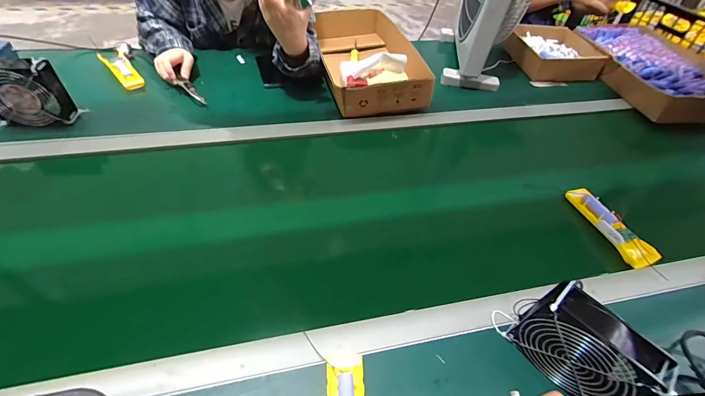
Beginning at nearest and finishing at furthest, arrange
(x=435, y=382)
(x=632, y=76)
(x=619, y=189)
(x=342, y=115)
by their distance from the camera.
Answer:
(x=435, y=382), (x=342, y=115), (x=632, y=76), (x=619, y=189)

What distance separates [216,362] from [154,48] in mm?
744

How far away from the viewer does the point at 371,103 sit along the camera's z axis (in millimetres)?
736

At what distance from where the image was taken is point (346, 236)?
880mm

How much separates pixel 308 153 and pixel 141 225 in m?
0.431

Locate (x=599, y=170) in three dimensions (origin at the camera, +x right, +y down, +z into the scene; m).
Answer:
(0.840, -0.094, 1.173)

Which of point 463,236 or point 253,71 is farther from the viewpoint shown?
point 253,71

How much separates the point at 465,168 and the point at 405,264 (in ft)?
3.725

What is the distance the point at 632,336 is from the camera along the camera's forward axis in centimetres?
35.7

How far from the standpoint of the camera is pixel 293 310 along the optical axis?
871 mm

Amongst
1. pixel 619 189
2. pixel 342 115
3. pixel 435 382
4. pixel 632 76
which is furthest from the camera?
pixel 619 189

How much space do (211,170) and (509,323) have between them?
701 millimetres

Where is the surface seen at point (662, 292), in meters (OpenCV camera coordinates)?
(0.441, 0.134, 0.493)

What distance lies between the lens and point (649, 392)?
33.2cm

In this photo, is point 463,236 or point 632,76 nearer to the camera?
point 463,236

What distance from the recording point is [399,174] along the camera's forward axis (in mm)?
795

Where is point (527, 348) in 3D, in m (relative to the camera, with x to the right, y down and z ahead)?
(0.220, 0.190, 0.436)

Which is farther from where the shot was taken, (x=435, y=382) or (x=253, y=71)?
(x=253, y=71)

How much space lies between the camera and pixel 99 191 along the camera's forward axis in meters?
0.772

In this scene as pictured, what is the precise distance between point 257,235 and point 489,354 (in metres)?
0.605

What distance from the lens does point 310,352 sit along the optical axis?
415mm

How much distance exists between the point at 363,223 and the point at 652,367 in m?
0.593

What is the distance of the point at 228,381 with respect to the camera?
403mm
